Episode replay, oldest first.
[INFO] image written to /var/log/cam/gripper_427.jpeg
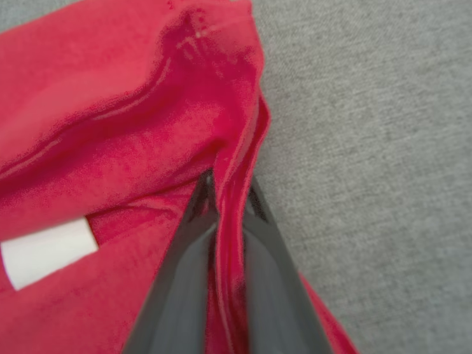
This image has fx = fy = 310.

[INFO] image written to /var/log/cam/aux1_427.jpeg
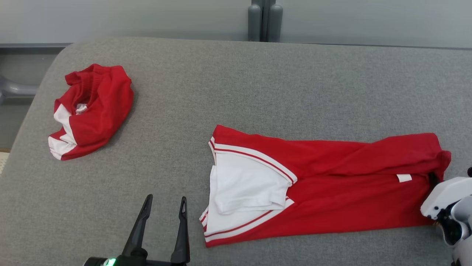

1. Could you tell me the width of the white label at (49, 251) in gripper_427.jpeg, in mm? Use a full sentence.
For the white label at (49, 251) in gripper_427.jpeg, the width is 13 mm.
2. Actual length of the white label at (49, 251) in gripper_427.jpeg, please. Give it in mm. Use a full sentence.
At full length, the white label at (49, 251) in gripper_427.jpeg measures close to 29 mm.
